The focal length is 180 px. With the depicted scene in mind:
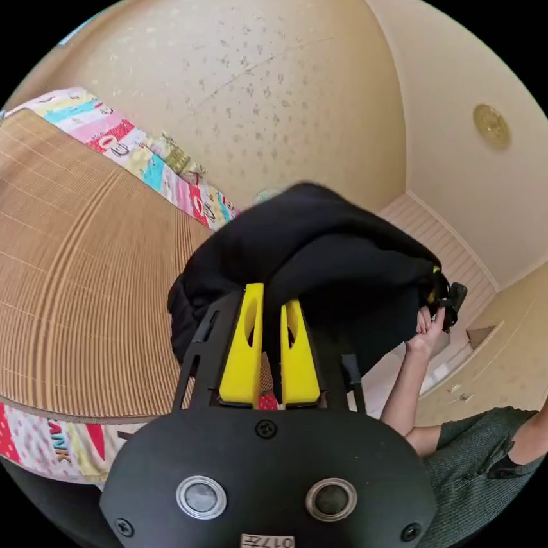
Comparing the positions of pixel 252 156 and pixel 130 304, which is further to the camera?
pixel 252 156

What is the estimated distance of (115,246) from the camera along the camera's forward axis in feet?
1.141

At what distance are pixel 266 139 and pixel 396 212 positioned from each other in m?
2.157

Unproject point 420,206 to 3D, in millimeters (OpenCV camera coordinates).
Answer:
(2188, -1053, 2087)

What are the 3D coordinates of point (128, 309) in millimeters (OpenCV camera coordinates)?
(-303, 68, 297)

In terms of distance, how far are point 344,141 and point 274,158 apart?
0.766 metres

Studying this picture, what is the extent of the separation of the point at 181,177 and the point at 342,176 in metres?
1.669

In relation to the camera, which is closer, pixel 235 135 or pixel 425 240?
pixel 235 135

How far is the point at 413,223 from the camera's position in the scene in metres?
2.090

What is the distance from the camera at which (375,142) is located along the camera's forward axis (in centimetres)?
155.0

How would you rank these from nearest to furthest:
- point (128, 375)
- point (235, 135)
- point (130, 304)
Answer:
point (128, 375) → point (130, 304) → point (235, 135)

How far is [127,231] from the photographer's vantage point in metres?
0.406

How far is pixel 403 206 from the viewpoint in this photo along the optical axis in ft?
7.382

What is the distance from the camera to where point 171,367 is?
0.993 ft

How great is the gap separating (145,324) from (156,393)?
0.145m

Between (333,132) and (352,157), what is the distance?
15.94 inches

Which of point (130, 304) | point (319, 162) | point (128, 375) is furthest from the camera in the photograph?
point (319, 162)

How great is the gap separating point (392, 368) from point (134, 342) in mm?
2314

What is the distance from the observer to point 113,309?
0.266 metres

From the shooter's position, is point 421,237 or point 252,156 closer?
point 252,156

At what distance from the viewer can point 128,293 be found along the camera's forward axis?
318 millimetres

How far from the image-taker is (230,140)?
1.188 m

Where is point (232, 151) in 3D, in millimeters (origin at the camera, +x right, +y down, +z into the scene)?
(-333, -1000, 1265)
